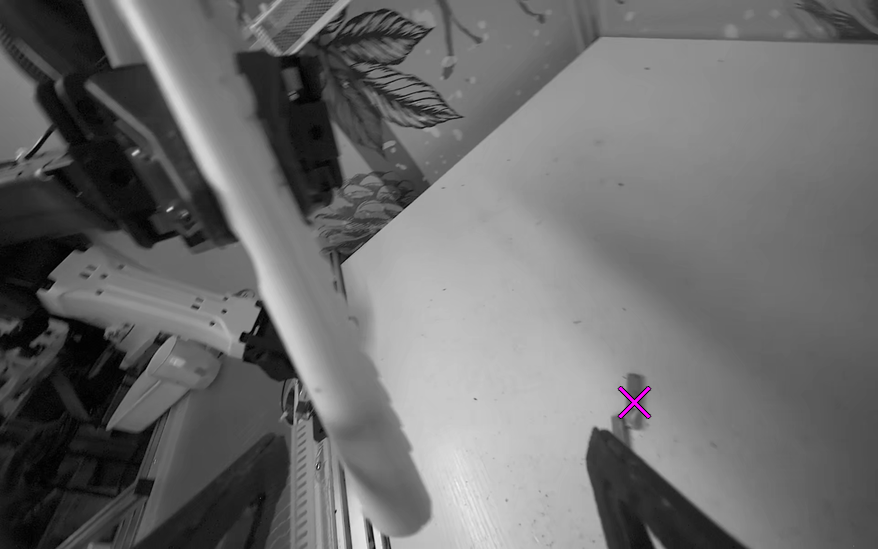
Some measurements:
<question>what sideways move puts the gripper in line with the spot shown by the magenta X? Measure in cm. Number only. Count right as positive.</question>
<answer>17.1</answer>
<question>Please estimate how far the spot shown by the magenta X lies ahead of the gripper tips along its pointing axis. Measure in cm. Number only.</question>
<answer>12.4</answer>
